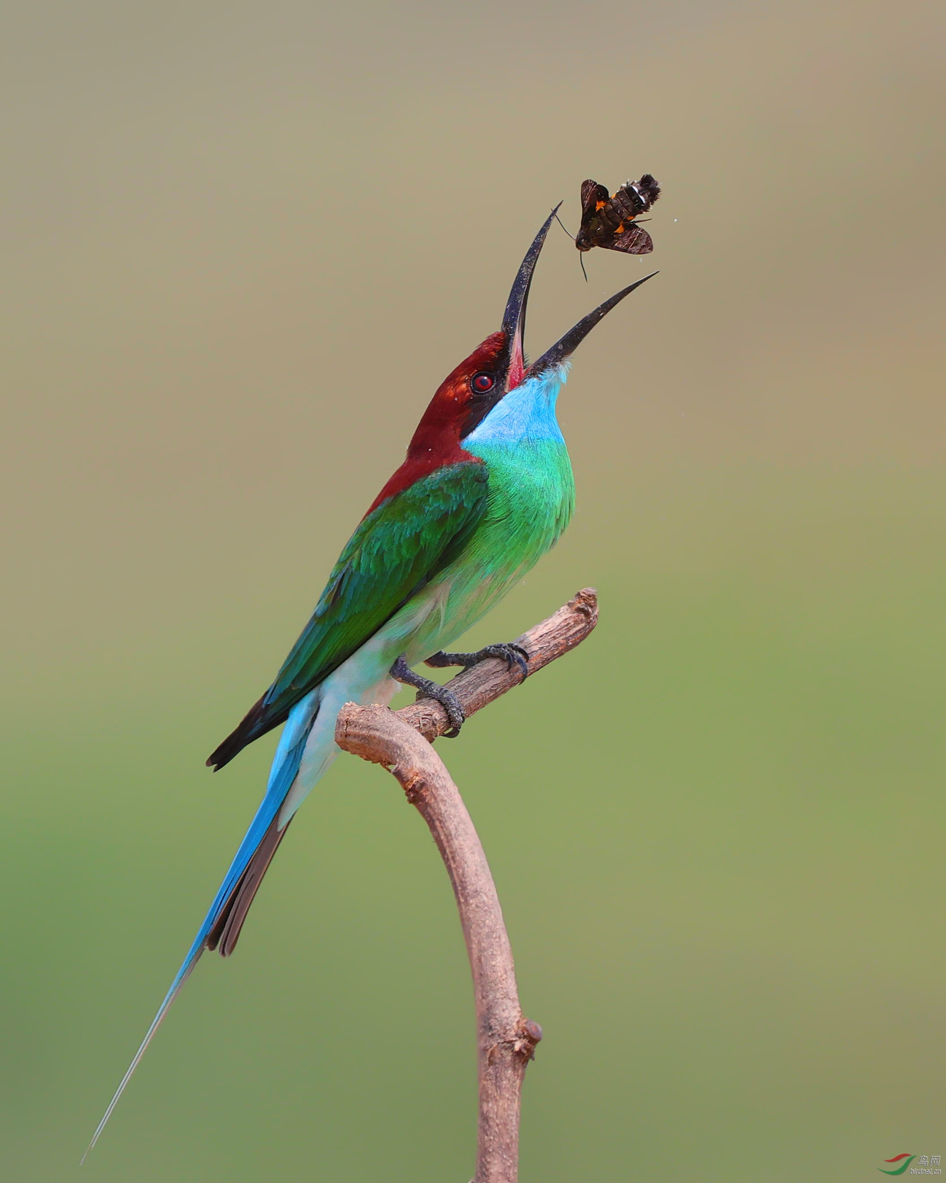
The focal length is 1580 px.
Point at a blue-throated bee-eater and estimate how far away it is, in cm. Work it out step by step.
Pixel: (413, 580)
Edge pixels: (93, 1141), (640, 282)
Size in pixels = √((640 - 93)² + (1141 - 282)²) = 1018 px
Real size ≈ 27.5 cm
Distance = focal length × real size / size in pixels = 1580 × 27.5 / 1018 = 42.7 cm
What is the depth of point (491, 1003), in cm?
31.7
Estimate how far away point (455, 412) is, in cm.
43.1
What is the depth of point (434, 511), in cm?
41.6
